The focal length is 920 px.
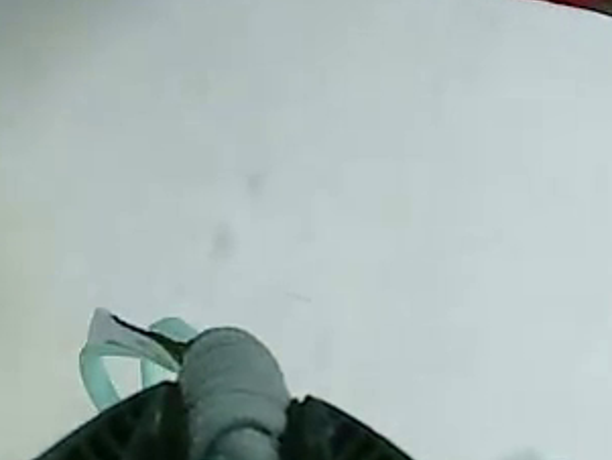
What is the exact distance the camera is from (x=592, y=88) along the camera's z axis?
1.371 feet

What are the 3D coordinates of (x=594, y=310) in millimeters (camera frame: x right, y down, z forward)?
(115, 32, 379)

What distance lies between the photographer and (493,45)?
0.415 metres

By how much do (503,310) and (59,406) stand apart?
174 millimetres

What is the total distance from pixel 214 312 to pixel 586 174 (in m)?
0.172

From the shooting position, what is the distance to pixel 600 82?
42.0 cm

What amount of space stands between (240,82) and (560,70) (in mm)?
143

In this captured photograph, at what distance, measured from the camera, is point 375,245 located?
36.8cm

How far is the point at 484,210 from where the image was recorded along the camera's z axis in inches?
15.15

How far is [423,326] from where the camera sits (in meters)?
0.360

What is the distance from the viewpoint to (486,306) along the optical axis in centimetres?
36.9

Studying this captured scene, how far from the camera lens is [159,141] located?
1.194 ft

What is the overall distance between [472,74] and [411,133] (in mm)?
42

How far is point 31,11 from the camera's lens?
372mm

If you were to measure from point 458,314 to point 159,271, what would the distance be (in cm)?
11.8

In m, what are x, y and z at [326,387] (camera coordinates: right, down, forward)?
(0.008, 0.059, 0.342)

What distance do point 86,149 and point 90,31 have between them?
0.053m

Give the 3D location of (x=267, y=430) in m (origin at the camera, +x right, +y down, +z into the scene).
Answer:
(-0.006, 0.029, 0.131)
